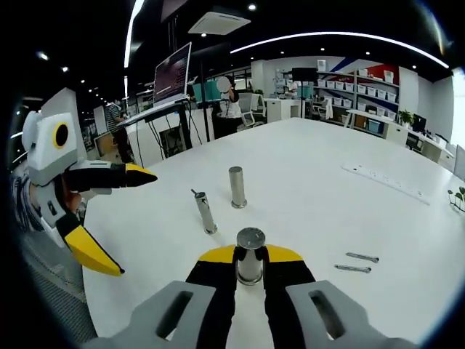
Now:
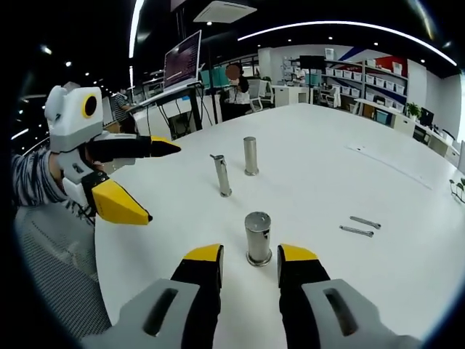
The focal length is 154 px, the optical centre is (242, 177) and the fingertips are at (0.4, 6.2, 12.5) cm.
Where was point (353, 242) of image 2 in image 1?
[348, 281]
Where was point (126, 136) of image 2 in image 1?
[101, 164]
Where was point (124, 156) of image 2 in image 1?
[100, 186]
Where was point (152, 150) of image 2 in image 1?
[127, 180]
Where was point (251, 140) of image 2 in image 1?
[237, 172]
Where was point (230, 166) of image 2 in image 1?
[216, 196]
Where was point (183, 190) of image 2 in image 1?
[164, 223]
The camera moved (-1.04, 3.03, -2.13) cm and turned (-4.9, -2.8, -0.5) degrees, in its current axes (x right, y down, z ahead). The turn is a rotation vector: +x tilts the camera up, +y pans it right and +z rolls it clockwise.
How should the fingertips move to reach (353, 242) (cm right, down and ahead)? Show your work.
Same point in image 1: (348, 281)
Lens distortion: too large to triangulate
Estimated depth ≈ 13.6 cm
Right of the camera ≈ 13.2 cm
Down from the camera ≈ 7.7 cm
From the fingertips = (right, down, depth) − fingertips = (13.2, 7.7, 13.6) − (0.4, 6.2, 12.5) = (12.8, 1.5, 1.1) cm
Would closing now pinch that exact spot? no
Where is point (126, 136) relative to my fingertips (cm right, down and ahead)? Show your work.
Same point in image 1: (101, 164)
Lens distortion: too large to triangulate
Estimated depth ≈ 15.4 cm
Right of the camera ≈ -15.2 cm
Down from the camera ≈ -5.4 cm
From the fingertips = (right, down, depth) − fingertips = (-15.2, -5.4, 15.4) − (0.4, 6.2, 12.5) = (-15.6, -11.6, 2.9) cm
Would closing now pinch that exact spot? no
